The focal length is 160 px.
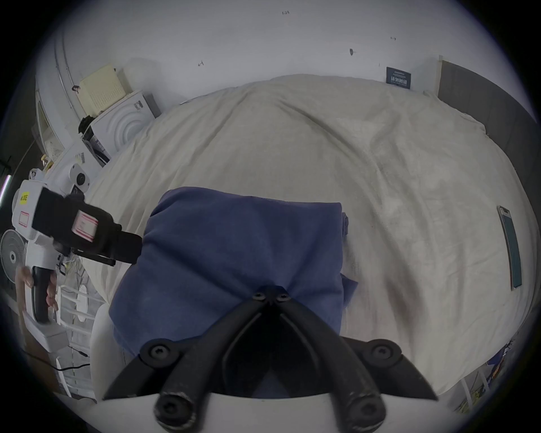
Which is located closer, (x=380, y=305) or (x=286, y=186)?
(x=380, y=305)

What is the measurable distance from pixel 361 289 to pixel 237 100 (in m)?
0.60

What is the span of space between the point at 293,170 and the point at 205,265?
15.2cm

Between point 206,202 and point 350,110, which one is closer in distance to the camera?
point 206,202

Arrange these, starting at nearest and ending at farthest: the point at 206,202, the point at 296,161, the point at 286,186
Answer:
the point at 206,202, the point at 286,186, the point at 296,161

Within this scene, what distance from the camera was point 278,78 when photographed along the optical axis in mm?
664

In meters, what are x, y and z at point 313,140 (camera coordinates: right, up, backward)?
(0.067, 0.117, -0.224)

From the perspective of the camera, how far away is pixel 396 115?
188mm

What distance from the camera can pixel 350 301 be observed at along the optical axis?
0.354ft

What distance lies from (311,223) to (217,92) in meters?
1.07

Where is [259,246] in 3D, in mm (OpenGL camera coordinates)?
(-8, -21, -115)

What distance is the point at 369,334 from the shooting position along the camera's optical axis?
0.09 meters

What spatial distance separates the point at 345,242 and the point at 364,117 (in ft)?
0.86

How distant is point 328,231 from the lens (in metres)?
0.12

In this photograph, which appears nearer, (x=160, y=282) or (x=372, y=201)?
(x=160, y=282)

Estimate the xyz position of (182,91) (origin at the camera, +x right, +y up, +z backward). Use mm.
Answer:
(-716, 1016, -905)

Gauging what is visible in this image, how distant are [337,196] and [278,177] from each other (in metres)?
0.07

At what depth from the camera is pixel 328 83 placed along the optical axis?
1.561 feet

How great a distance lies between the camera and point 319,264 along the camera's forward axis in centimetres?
10.7

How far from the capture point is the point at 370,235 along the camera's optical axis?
5.20 inches

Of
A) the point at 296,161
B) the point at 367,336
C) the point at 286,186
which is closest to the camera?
the point at 367,336

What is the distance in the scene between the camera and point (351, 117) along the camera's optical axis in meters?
0.24

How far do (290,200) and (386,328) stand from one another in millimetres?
156
